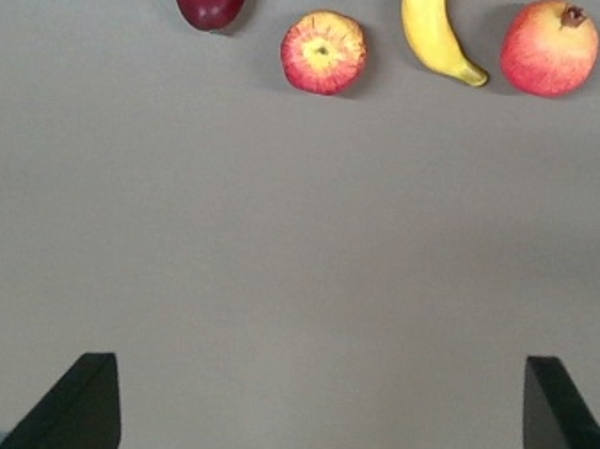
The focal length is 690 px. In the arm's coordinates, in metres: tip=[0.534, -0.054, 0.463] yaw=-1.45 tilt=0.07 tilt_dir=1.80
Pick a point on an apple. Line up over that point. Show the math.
Apple: pixel (549, 48)
Spot straight below the gripper: (388, 150)
Gap right in the picture ~ 0.128 m
Gap up in the picture ~ 0.087 m
Picture right, in the arm's axes = (cos(yaw), sin(yaw)) = (cos(-1.45), sin(-1.45)) = (0.121, -0.993)
Picture up, in the arm's axes = (-sin(yaw), cos(yaw)) = (0.993, 0.121)
Move = gap right * picture right + gap up * picture up = 0.128 * (0.121, -0.993) + 0.087 * (0.993, 0.121) = (0.102, -0.117) m
Target = tip + move = (0.534, -0.054) + (0.102, -0.117) = (0.636, -0.171) m
Distance to move = sqrt(0.102**2 + (-0.117)**2) = 0.155 m
Lined up already (within 0.02 m)? 0.155 >= 0.02, so no
